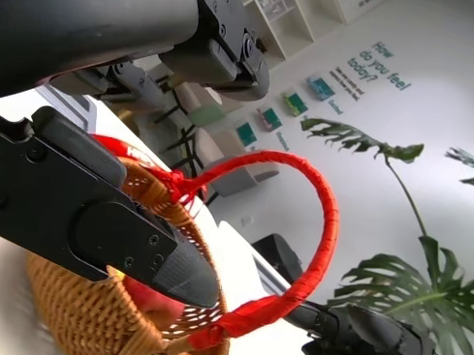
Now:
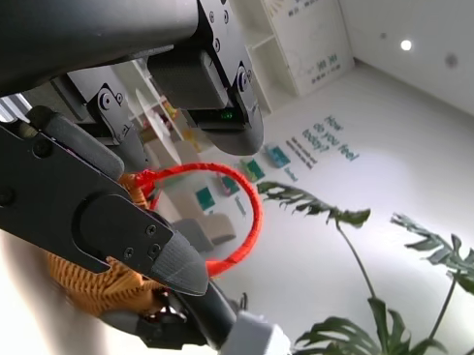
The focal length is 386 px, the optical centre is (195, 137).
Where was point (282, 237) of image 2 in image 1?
[326, 172]
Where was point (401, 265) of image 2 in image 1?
[454, 198]
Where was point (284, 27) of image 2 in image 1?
out of view
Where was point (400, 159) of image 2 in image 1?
[458, 86]
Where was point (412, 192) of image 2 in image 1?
[470, 123]
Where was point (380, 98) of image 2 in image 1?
[438, 18]
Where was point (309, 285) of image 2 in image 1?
[354, 219]
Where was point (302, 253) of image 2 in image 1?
[348, 188]
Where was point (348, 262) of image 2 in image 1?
[396, 196]
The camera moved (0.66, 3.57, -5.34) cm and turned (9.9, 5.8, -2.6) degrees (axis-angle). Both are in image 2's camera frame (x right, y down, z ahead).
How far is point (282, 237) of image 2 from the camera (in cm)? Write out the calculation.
Match in image 1: (326, 172)
Lens distortion: small
With the camera's turn undone = (326, 172) rotated by (-9.9, -5.8, 2.6) degrees = (284, 244)
Disparity in y = 244 − 237 = 7 px, too small to triangulate
Depth by eye ≈ 309.3 cm
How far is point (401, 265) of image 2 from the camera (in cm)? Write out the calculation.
Match in image 1: (454, 198)
Lens distortion: small
With the camera's turn undone = (454, 198) rotated by (-9.9, -5.8, 2.6) degrees = (406, 274)
Disparity in y = 274 − 265 = 9 px, too small to triangulate
Depth by eye ≈ 247.5 cm
